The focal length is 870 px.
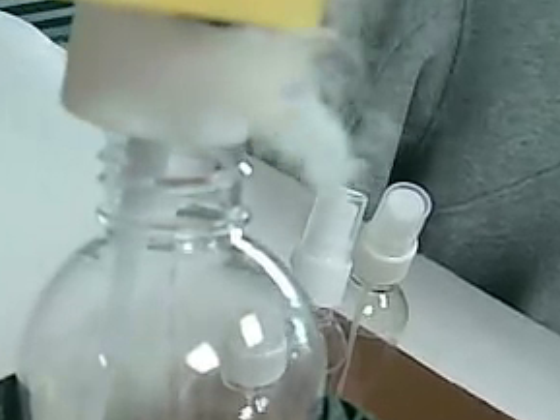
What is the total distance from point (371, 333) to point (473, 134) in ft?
0.793

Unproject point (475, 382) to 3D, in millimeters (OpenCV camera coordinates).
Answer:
(105, 94, 484)

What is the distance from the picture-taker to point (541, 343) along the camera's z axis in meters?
0.531

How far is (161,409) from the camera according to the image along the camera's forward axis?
0.117m

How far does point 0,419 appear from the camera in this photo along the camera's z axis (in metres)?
0.114

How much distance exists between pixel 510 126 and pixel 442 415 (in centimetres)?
21.2

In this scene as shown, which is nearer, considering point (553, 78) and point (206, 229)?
point (206, 229)

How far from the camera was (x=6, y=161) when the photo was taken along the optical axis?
53.0 centimetres

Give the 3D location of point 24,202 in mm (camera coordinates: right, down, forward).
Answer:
(-150, -5, 502)

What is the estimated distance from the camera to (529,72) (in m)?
0.522

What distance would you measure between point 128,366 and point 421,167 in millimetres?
485

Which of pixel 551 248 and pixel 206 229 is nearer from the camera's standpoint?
pixel 206 229

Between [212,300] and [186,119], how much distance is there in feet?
0.083

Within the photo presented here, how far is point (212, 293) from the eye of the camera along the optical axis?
0.384 feet

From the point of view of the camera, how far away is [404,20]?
556 millimetres

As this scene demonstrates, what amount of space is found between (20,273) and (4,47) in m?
0.269

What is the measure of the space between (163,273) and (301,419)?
1.14 inches

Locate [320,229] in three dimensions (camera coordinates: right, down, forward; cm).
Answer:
(1.4, 0.7, 30.0)

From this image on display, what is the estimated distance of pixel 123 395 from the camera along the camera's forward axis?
0.380ft

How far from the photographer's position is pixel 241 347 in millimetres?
118
